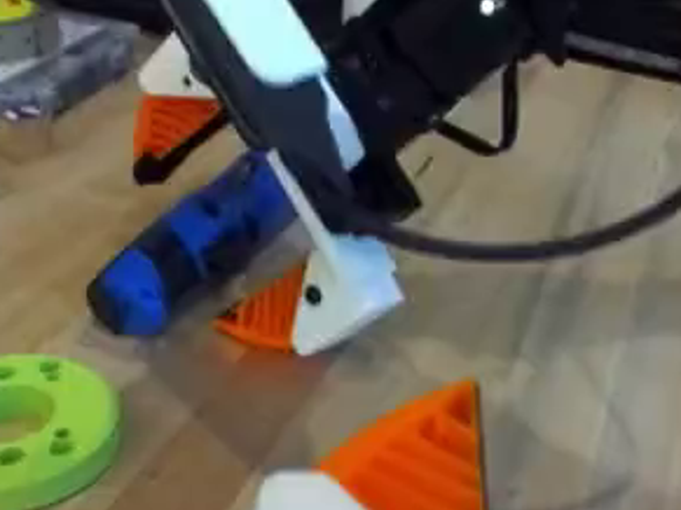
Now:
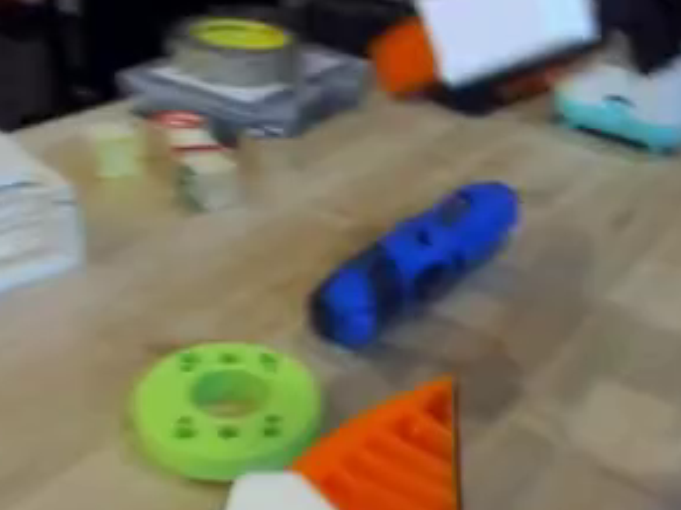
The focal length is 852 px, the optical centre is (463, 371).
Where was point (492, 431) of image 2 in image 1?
[314, 404]
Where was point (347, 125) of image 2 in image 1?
[116, 96]
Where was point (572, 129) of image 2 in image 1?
hidden
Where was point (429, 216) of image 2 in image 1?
[215, 185]
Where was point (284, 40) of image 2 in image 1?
[30, 9]
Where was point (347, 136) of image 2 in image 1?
[116, 109]
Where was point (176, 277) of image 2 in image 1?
out of view
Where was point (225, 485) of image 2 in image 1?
out of view
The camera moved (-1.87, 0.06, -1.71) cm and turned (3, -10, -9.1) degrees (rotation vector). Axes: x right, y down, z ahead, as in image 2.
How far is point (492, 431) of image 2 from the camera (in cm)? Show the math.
Match in image 1: (314, 404)
Lens distortion: small
Corrected for the turn = (314, 404) rotated by (-3, 10, 9.1) degrees = (457, 436)
Disparity in x = 457 - 492 = -35 px
Pixels from centre = 457 - 463 = -6 px
Depth = (focal length * move right - pixels from centre * move ahead) / disparity = (852 * (-1.87) - (-6) * (-1.71)) / (-35) = (-1593.24 - 10.26) / (-35) = -1603.5 / (-35) = 45.8 cm
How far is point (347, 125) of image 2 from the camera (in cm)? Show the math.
Match in image 1: (116, 96)
Lens distortion: small
Corrected for the turn = (116, 96) rotated by (-3, 10, 9.1) degrees = (323, 120)
Disparity in x = 323 - 347 = -24 px
Pixels from centre = 323 - 463 = -140 px
Depth = (focal length * move right - pixels from centre * move ahead) / disparity = (852 * (-1.87) - (-140) * (-1.71)) / (-24) = (-1593.24 - 239.4) / (-24) = -1832.64 / (-24) = 76.4 cm
